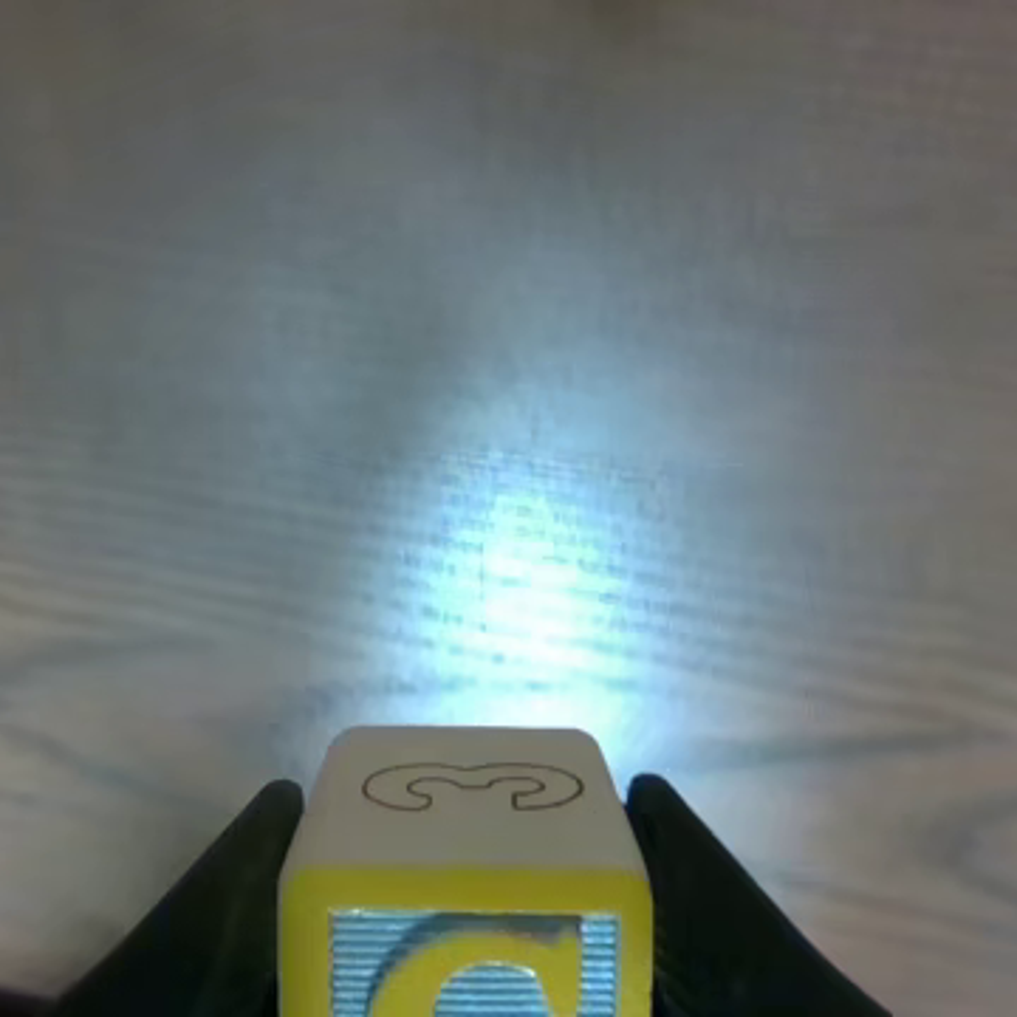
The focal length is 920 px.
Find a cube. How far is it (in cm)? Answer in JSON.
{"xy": [461, 891], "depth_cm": 7.4}
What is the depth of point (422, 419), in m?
0.213
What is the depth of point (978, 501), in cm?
21.1
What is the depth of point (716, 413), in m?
0.206
